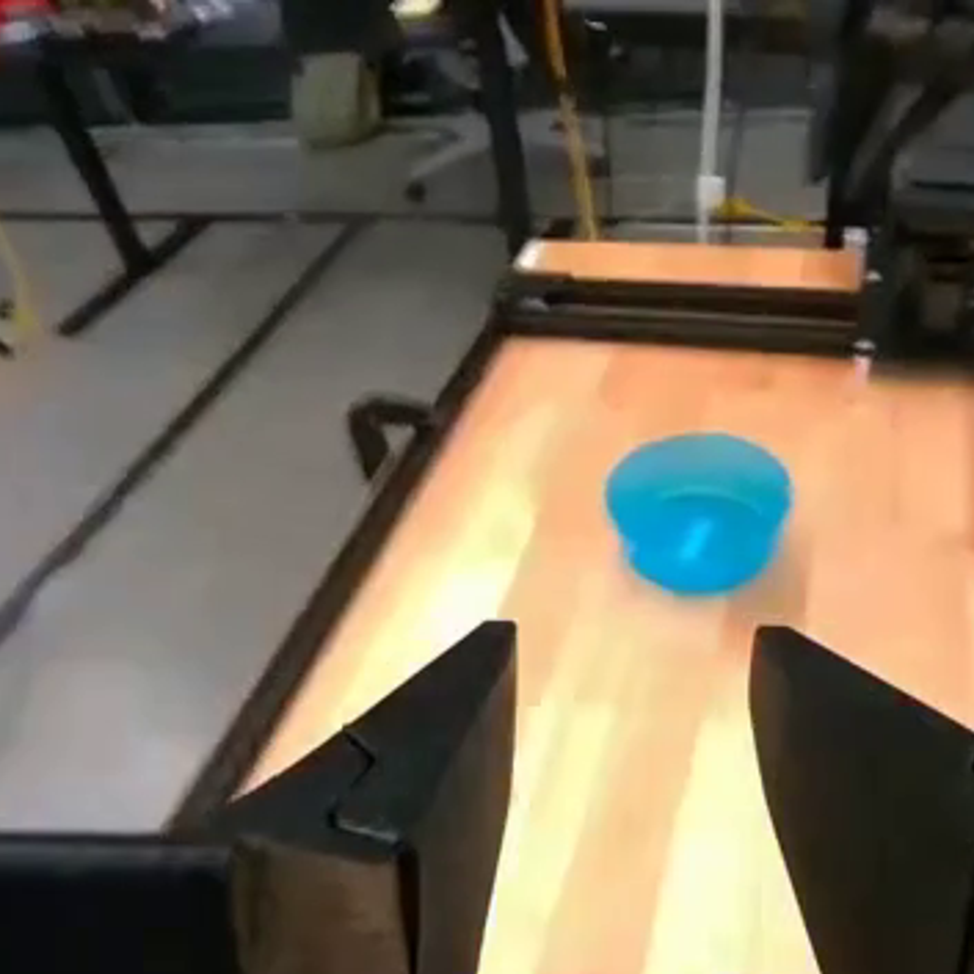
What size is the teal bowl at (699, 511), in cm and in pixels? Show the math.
Real size ~ 10.9 cm
Edges: (611, 515), (787, 515)
Size in pixels = 787 - 611 = 176 px
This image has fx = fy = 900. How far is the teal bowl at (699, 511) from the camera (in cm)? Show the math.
Depth = focal length * real size / size in pixels = 900 * 10.9 / 176 = 55.7 cm
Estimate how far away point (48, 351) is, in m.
2.606
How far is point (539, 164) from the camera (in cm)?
278.2
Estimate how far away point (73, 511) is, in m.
2.048
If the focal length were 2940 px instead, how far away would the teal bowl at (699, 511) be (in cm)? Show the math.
Depth = focal length * real size / size in pixels = 2940 * 10.9 / 176 = 182.1 cm
